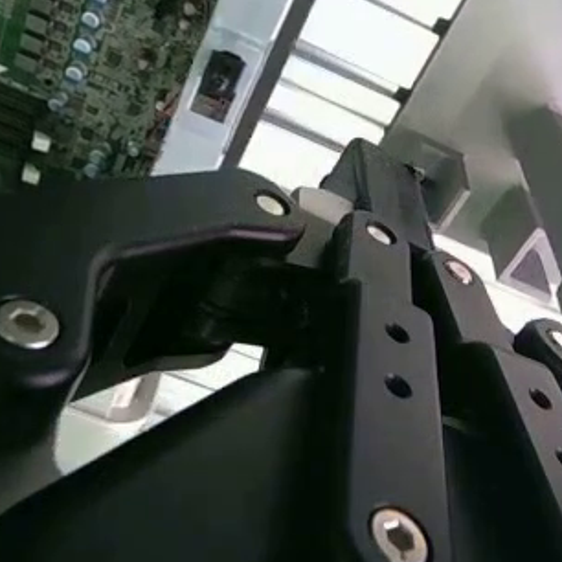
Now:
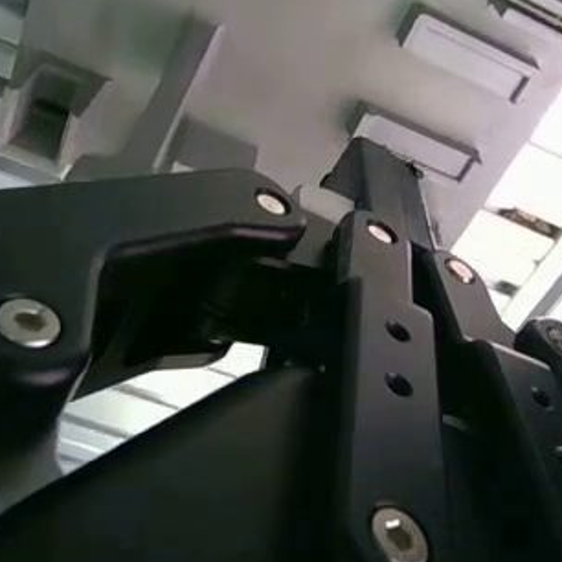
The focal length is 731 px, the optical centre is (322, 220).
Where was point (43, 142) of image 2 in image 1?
hidden
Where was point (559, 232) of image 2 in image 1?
out of view
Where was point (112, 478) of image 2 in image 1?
on the gripper
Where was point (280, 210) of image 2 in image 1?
on the gripper
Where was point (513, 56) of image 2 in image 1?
out of view
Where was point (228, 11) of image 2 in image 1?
out of view
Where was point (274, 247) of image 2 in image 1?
on the gripper
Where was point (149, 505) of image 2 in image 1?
on the gripper
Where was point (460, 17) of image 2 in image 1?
out of view
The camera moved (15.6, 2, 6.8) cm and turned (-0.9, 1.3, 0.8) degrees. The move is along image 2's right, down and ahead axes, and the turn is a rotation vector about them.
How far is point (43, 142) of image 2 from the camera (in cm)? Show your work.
Match in image 1: hidden, so can't triangulate
Depth ~ 29.8 cm
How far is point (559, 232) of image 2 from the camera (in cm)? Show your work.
Match in image 1: out of view, so can't triangulate
Depth ~ 36.5 cm
